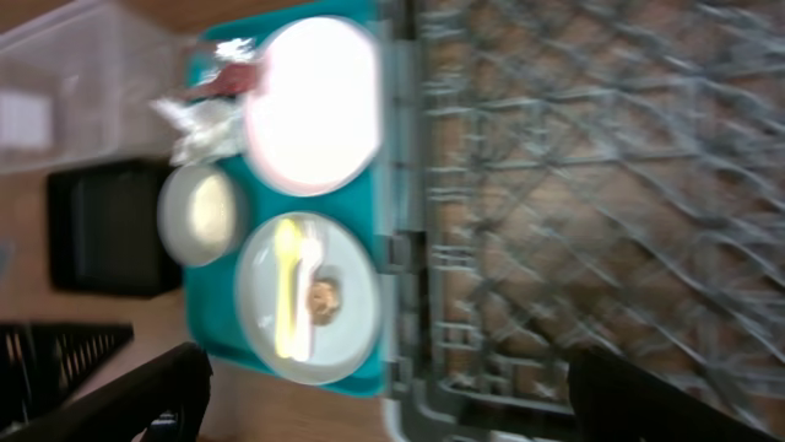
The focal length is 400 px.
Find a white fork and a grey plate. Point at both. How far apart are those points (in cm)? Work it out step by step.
White fork: pixel (312, 246), depth ~ 43.5 cm
Grey plate: pixel (345, 339), depth ~ 42.7 cm
Offset across the image ~ 10.6 cm
Depth offset = 43.5 - 42.7 = 0.8 cm
Total distance = sqrt(offset across the image**2 + depth offset**2) = sqrt(10.6**2 + 0.8**2) = 10.6 cm
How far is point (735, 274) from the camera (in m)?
0.278
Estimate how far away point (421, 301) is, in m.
0.340
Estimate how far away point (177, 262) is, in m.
0.530
